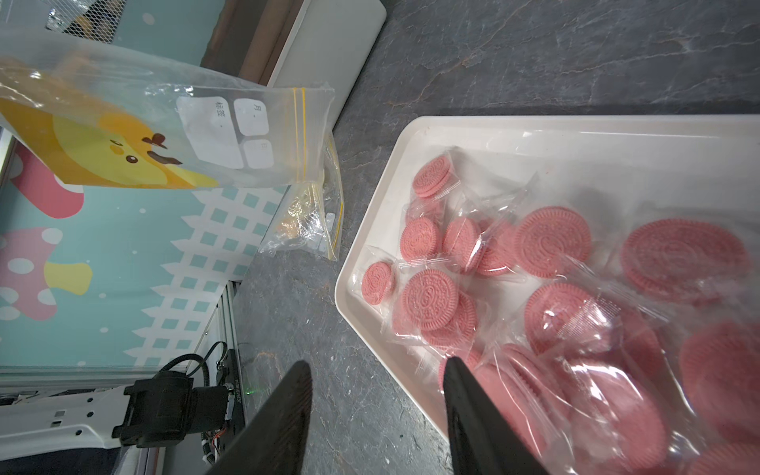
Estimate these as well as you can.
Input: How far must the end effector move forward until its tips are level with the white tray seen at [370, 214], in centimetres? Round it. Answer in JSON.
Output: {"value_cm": 24}
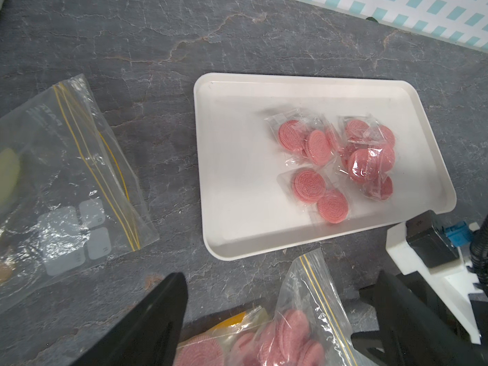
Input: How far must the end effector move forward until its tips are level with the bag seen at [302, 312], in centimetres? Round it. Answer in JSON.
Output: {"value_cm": 9}
